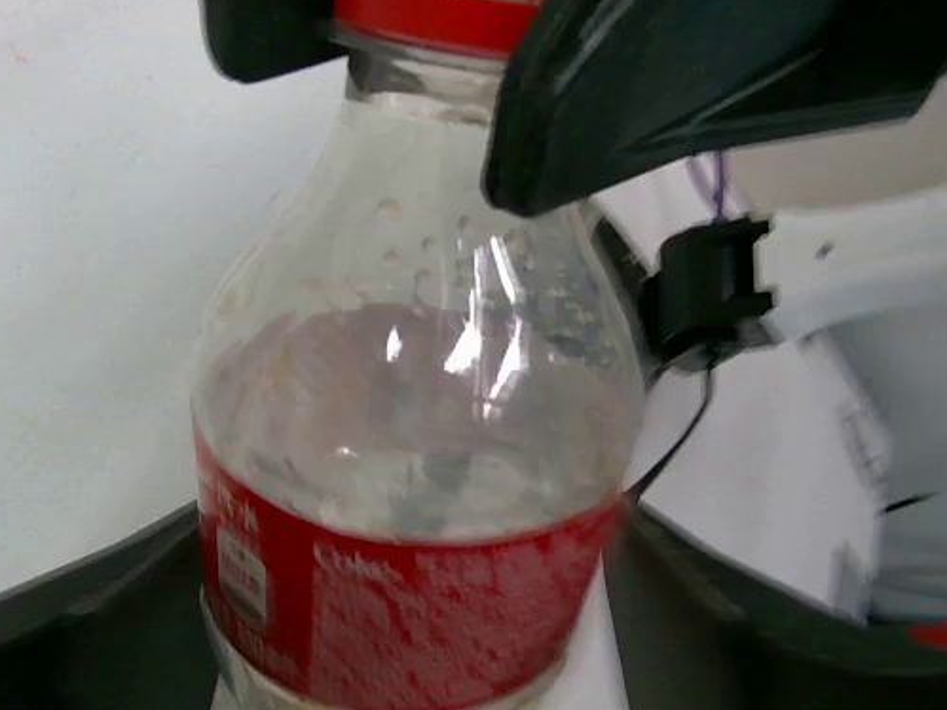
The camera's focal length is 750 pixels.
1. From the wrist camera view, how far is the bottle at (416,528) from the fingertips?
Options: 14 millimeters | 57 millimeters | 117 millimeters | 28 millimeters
57 millimeters
